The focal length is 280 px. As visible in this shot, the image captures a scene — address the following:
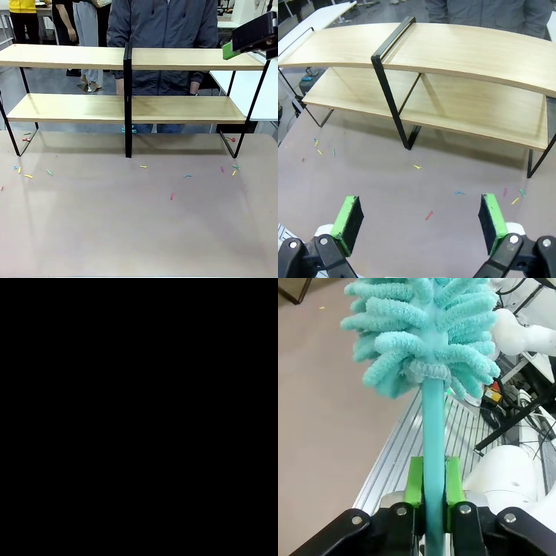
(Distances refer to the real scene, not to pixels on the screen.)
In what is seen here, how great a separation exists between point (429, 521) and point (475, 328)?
0.09 metres

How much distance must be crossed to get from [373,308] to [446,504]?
3.56 inches

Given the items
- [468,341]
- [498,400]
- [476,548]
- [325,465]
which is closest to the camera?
[476,548]

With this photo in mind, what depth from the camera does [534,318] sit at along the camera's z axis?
3.16m

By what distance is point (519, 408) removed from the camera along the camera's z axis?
4.121 ft

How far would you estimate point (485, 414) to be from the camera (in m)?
1.23

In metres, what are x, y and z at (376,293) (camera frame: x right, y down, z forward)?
(-0.018, -0.052, 0.109)

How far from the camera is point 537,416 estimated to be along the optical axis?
1285 mm

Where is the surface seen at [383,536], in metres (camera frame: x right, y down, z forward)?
(-0.013, 0.046, 0.101)

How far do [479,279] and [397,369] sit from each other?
0.172ft

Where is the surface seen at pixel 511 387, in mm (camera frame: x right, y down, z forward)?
(487, -147, 1365)

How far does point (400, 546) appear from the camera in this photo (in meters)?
0.09

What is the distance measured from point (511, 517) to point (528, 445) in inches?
43.21

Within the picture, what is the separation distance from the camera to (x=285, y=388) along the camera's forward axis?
0.55m

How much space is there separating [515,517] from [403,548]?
0.04m

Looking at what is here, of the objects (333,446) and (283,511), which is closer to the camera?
(283,511)

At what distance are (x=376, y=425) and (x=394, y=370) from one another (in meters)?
0.54

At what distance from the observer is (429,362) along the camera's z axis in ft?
0.38

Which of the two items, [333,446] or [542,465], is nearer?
[333,446]

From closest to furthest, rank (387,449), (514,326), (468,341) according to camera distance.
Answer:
(468,341), (387,449), (514,326)

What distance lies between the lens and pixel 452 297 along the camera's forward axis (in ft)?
0.35

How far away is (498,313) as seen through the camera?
1.04 m
